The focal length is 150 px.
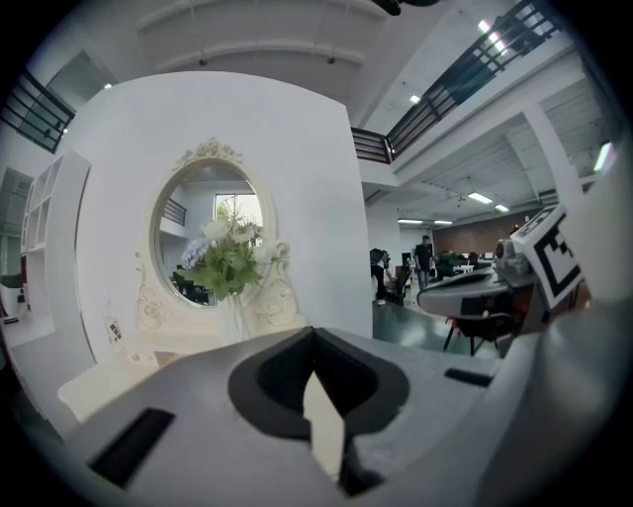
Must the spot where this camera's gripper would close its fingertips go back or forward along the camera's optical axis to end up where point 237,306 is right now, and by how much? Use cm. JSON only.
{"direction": "forward", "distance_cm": 18.6}

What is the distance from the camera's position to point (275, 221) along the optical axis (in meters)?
0.52

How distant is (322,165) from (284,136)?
227mm

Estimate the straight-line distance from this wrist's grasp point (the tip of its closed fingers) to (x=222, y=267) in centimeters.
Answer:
24.7

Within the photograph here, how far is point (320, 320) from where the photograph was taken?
59.2cm

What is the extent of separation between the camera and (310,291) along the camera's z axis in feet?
1.94

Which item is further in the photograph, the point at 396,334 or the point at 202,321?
the point at 396,334

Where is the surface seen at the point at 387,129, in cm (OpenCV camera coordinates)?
(180.9, -311.5, 288.0)

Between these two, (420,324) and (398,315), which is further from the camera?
(398,315)

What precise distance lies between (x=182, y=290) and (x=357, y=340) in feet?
2.18

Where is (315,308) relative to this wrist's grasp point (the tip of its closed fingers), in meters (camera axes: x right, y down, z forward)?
(-0.008, 0.173, 0.480)

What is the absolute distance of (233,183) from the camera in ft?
1.73

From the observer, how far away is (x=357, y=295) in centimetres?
63.4

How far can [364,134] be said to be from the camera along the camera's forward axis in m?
2.62

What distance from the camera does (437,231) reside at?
477.2cm

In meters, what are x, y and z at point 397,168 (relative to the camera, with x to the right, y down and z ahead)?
(1.596, -1.646, 2.460)

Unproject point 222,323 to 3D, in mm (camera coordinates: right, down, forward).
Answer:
(-199, 150, 272)

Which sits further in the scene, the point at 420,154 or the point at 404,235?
the point at 404,235

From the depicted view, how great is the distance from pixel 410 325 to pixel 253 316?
8.250 ft

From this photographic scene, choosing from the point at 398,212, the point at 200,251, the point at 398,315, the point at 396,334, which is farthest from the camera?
the point at 398,212

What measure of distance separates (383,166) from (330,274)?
2.93m

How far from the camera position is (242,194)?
534 mm

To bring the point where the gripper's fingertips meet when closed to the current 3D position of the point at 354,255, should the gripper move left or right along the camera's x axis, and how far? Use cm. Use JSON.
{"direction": "right", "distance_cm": 16.6}

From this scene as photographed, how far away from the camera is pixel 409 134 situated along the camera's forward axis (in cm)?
211.0

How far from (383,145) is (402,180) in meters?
1.07

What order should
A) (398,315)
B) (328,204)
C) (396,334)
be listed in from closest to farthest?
(328,204)
(396,334)
(398,315)

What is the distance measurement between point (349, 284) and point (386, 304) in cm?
318.5
